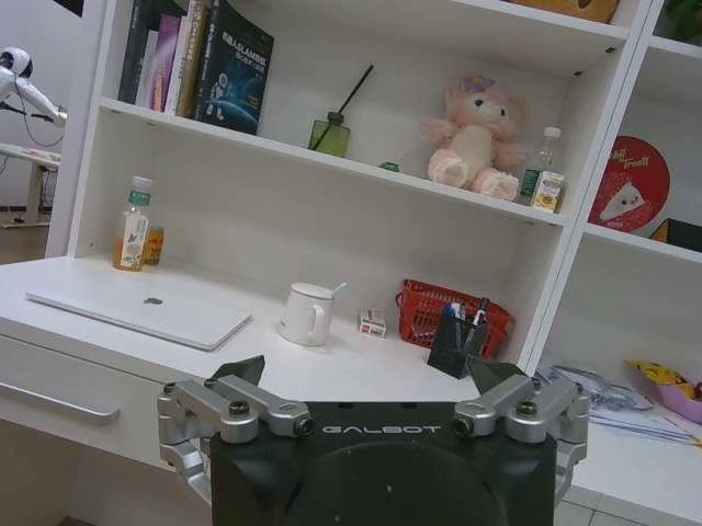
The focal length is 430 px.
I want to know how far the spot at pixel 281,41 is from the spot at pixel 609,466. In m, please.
~1.082 metres
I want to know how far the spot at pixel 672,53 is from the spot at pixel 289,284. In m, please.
~0.924 metres
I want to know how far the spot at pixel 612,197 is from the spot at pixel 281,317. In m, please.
~0.776 metres
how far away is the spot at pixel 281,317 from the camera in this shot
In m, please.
~0.892 metres
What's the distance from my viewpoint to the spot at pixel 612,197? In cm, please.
~94.9 centimetres
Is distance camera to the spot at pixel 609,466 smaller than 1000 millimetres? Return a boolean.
true
